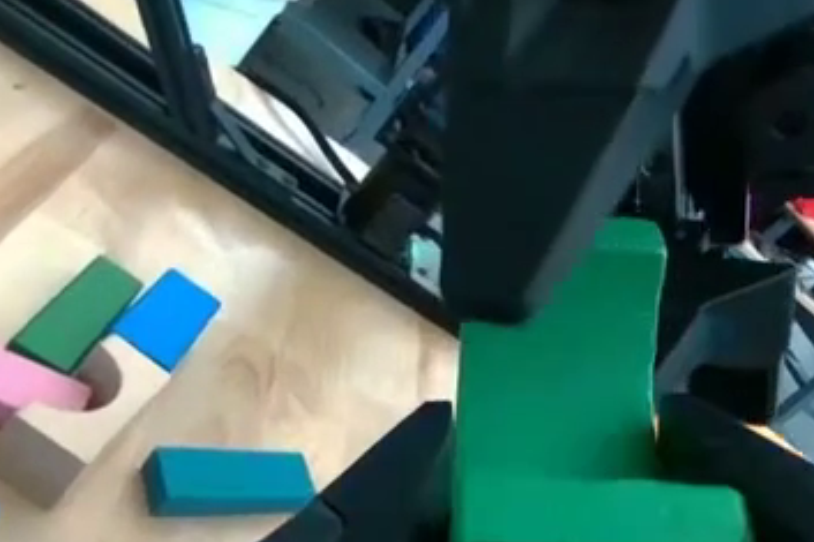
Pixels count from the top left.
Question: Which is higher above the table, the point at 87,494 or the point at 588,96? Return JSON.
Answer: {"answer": "point at 588,96"}

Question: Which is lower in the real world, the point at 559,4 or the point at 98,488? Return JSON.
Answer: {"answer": "point at 98,488"}

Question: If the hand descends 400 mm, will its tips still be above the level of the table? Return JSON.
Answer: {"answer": false}

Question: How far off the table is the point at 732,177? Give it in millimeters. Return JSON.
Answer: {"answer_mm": 240}

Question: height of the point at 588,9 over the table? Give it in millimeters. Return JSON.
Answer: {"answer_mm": 246}

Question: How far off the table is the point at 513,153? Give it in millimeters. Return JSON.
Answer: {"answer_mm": 227}

